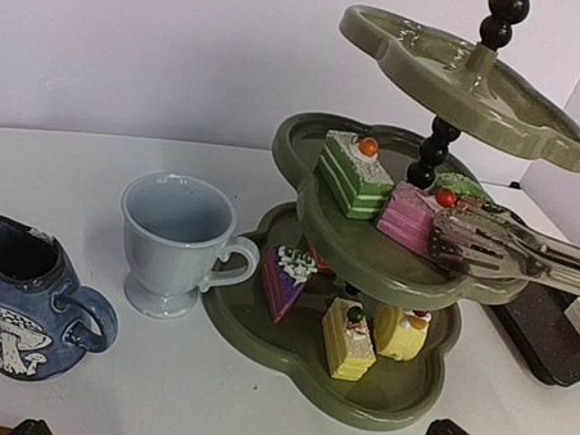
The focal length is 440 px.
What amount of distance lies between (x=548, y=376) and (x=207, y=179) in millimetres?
474

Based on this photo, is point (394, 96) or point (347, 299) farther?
point (394, 96)

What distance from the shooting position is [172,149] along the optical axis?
557 mm

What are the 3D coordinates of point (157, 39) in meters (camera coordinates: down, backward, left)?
(-0.223, -0.495, 0.160)

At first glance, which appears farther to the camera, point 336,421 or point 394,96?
point 394,96

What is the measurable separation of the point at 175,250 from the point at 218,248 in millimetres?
32

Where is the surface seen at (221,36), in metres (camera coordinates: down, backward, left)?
(-0.231, -0.521, 0.083)

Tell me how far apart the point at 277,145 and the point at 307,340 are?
16.9cm

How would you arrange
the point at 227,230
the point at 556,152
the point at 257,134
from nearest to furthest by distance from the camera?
1. the point at 556,152
2. the point at 227,230
3. the point at 257,134

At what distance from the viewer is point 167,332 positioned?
13.23 inches

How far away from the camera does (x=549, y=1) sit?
2.090 feet

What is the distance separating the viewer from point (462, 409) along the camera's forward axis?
372 millimetres

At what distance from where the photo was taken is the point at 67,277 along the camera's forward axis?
9.80 inches

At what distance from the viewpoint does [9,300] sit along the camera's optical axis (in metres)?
0.224

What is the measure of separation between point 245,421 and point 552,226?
0.813 metres

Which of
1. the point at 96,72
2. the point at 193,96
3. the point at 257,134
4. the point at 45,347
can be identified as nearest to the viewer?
the point at 45,347

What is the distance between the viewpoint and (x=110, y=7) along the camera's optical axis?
1.470 ft

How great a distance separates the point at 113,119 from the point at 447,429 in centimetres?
55.8

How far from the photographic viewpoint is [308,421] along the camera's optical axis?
1.032 feet

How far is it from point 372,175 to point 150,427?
231mm

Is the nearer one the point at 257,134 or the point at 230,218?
the point at 230,218

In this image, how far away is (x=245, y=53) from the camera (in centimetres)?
54.6

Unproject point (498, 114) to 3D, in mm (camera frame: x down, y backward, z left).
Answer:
(-53, -209, -110)
